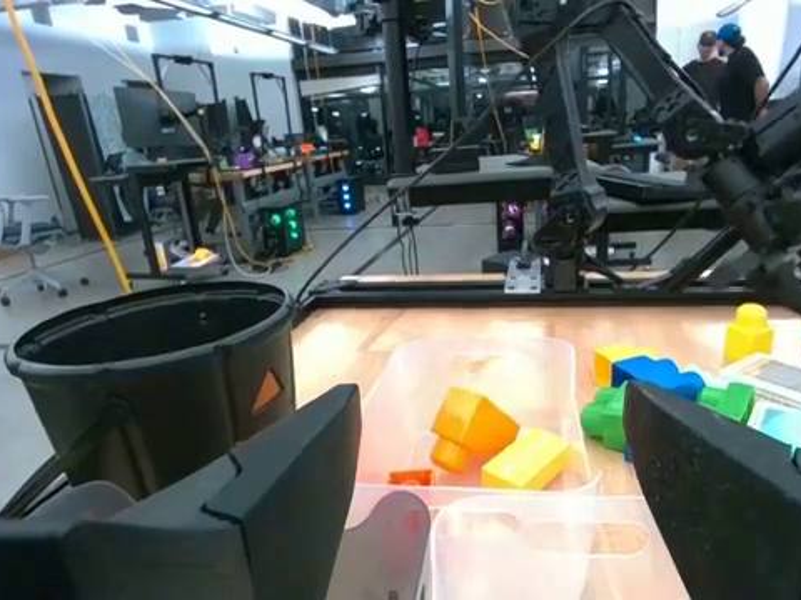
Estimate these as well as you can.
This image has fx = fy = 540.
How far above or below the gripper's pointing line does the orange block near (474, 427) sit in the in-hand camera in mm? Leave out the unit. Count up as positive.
-163
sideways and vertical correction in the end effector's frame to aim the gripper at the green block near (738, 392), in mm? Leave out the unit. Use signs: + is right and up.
[224, -153]
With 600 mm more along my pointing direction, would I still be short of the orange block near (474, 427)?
No.
